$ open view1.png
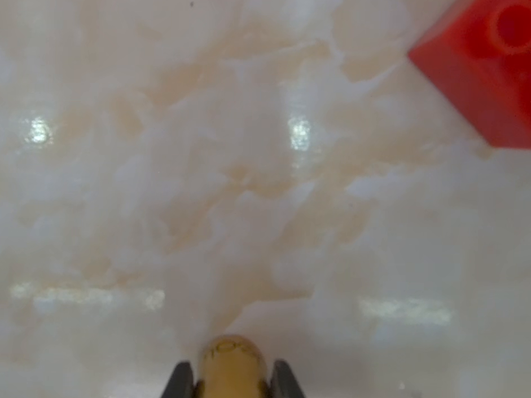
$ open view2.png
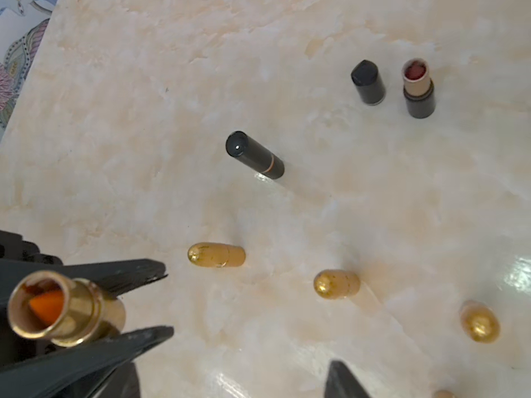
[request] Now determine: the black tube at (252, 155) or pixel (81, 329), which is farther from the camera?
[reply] black tube at (252, 155)
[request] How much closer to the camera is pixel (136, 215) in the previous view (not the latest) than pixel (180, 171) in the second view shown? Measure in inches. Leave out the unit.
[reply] 11.6
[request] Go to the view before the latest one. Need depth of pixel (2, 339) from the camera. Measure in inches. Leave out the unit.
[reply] 4.1
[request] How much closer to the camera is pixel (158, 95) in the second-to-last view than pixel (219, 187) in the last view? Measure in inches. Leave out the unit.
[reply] 10.9
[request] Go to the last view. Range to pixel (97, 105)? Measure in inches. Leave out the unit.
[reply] 18.4
